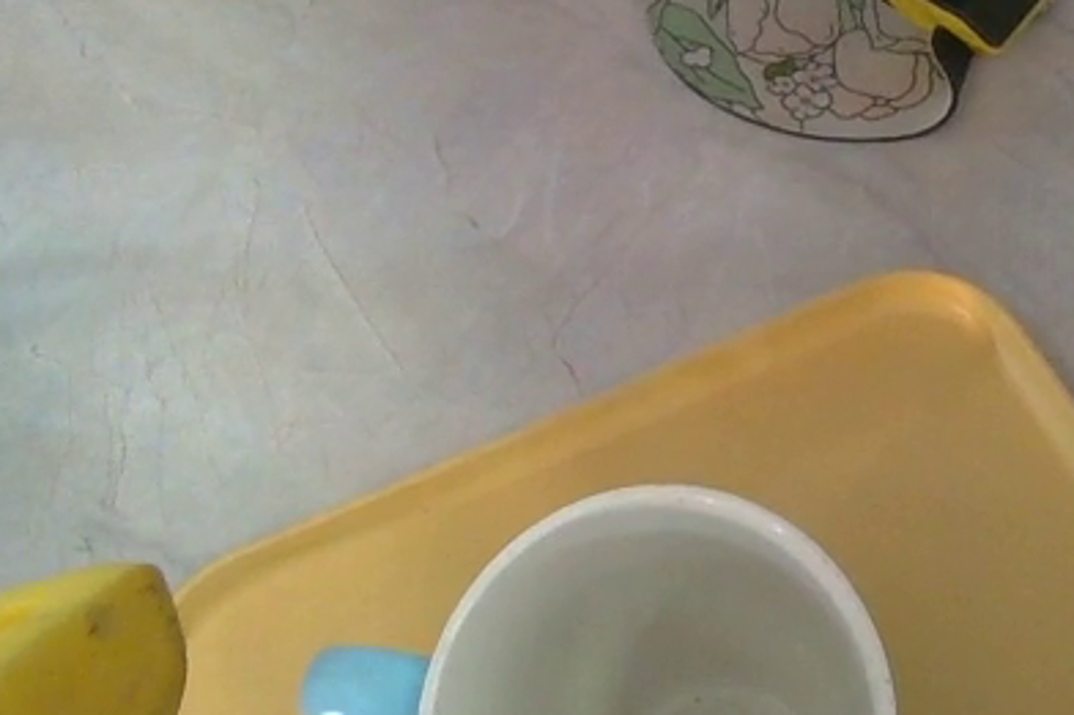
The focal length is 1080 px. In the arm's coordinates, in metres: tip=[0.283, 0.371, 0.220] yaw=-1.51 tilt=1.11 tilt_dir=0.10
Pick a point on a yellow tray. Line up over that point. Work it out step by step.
Yellow tray: at (897, 415)
Going straight down, the gripper lands: below the image
Error right in the image ≈ 0.040 m
Error up in the image ≈ 0.117 m
Image right, in the arm's axes = (cos(yaw), sin(yaw)) = (cos(-1.51), sin(-1.51)) = (0.061, -0.998)
Image up, in the arm's axes = (-sin(yaw), cos(yaw)) = (0.998, 0.061)
Move = error right × image right + error up × image up = 0.040 × (0.061, -0.998) + 0.117 × (0.998, 0.061) = (0.119, -0.033) m
Goal = tip + move = (0.283, 0.371) + (0.119, -0.033) = (0.402, 0.338) m
Distance to move = √(0.119² + (-0.033)²) = 0.123 m
Lined up already (within 0.02 m)? 0.123 ≥ 0.02, so no
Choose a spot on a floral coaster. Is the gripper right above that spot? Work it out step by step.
Floral coaster: at (763, 23)
Going straight down, the gripper lands: below the image
Error right in the image ≈ 0.007 m
Error up in the image ≈ 0.286 m
Image right, in the arm's axes = (cos(yaw), sin(yaw)) = (cos(-1.51), sin(-1.51)) = (0.061, -0.998)
Image up, in the arm's axes = (-sin(yaw), cos(yaw)) = (0.998, 0.061)
Move = error right × image right + error up × image up = 0.007 × (0.061, -0.998) + 0.286 × (0.998, 0.061) = (0.286, 0.010) m
Goal = tip + move = (0.283, 0.371) + (0.286, 0.010) = (0.569, 0.381) m
Distance to move = √(0.286² + 0.010²) = 0.286 m
Lined up (within 0.02 m)? 0.286 ≥ 0.02, so no
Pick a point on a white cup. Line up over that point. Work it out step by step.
White cup: at (658, 686)
Going straight down, the gripper lands: below the image
Error right in the image ≈ -0.029 m
Error up in the image ≈ 0.040 m
Image right, in the arm's axes = (cos(yaw), sin(yaw)) = (cos(-1.51), sin(-1.51)) = (0.061, -0.998)
Image up, in the arm's axes = (-sin(yaw), cos(yaw)) = (0.998, 0.061)
Move = error right × image right + error up × image up = -0.029 × (0.061, -0.998) + 0.040 × (0.998, 0.061) = (0.038, 0.031) m
Goal = tip + move = (0.283, 0.371) + (0.038, 0.031) = (0.321, 0.402) m
Distance to move = √(0.038² + 0.031²) = 0.049 m
Lined up already (within 0.02 m)? 0.049 ≥ 0.02, so no
